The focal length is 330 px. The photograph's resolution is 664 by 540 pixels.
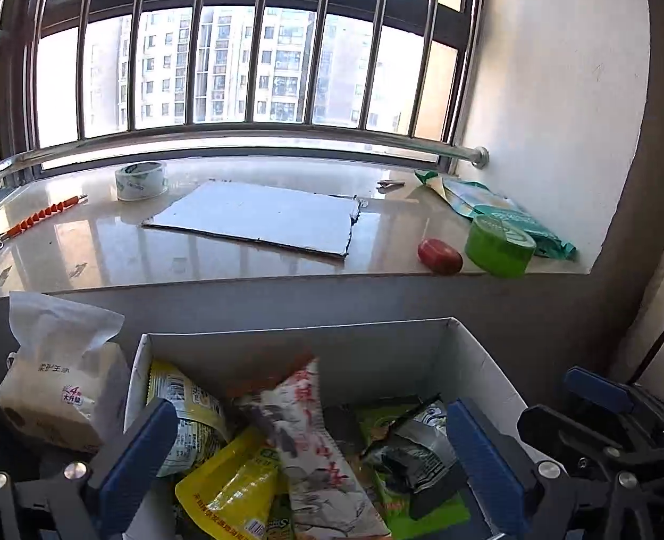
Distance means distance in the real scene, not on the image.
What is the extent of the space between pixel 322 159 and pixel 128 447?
813 mm

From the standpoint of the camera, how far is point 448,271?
1.254 feet

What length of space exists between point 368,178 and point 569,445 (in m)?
0.666

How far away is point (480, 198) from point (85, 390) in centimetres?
72.0

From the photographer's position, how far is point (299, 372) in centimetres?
25.5

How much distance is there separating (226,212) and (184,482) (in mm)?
352

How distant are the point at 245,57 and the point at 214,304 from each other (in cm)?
53.8

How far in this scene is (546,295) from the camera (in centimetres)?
48.6

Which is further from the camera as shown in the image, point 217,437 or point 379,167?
point 379,167

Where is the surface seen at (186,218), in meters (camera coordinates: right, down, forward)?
(-0.195, -0.074, 0.410)

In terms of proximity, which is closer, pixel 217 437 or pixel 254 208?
pixel 217 437

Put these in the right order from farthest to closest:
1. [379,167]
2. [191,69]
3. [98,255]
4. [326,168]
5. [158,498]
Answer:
[379,167] > [326,168] > [191,69] > [98,255] > [158,498]

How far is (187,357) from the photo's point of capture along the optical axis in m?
0.240

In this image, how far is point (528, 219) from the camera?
58.1 cm

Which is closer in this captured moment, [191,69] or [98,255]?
[98,255]

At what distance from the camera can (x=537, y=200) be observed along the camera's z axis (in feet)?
2.106

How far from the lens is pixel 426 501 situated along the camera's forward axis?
0.196 metres

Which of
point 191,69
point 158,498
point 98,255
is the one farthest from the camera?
point 191,69

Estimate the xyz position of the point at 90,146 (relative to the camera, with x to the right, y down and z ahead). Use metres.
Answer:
(-0.501, -0.282, 0.518)

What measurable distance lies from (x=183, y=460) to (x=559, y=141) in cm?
82.8

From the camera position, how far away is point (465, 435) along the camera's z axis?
0.293ft

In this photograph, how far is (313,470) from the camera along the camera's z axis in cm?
20.9

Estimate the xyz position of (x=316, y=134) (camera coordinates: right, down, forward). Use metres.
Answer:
(-0.032, -0.297, 0.675)
